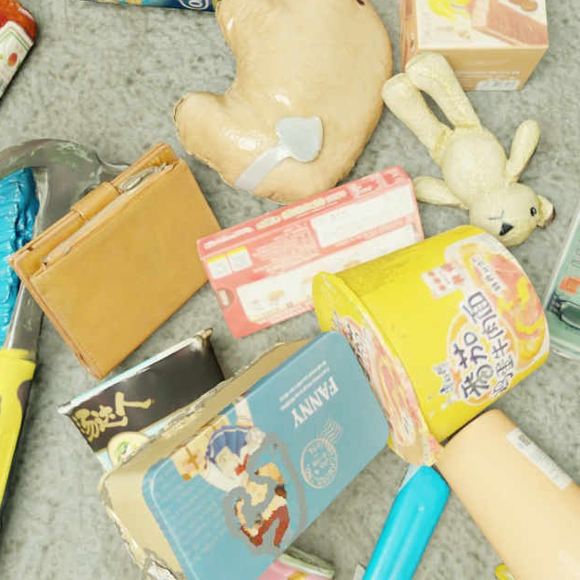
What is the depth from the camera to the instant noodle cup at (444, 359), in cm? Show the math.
Opposite edges: (318, 272), (432, 464)
Physical size across the view ~ 14.7 cm
Size in the image = sqrt((432 - 318)**2 + (464 - 272)**2) = 223 px
Focal length ~ 850 px
Depth = focal length * physical size / size in the image = 850 * 14.7 / 223 = 56.0 cm
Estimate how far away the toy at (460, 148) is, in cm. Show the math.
Opposite edges: (381, 93), (555, 215)
Physical size across the view ~ 15.0 cm
Size in the image = sqrt((555 - 381)**2 + (215 - 93)**2) = 213 px
Depth = focal length * physical size / size in the image = 850 * 15.0 / 213 = 59.9 cm
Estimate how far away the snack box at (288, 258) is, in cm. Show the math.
Opposite edges: (211, 287), (418, 207)
Physical size across the view ~ 15.6 cm
Size in the image = sqrt((418 - 211)**2 + (287 - 207)**2) = 222 px
Depth = focal length * physical size / size in the image = 850 * 15.6 / 222 = 59.7 cm
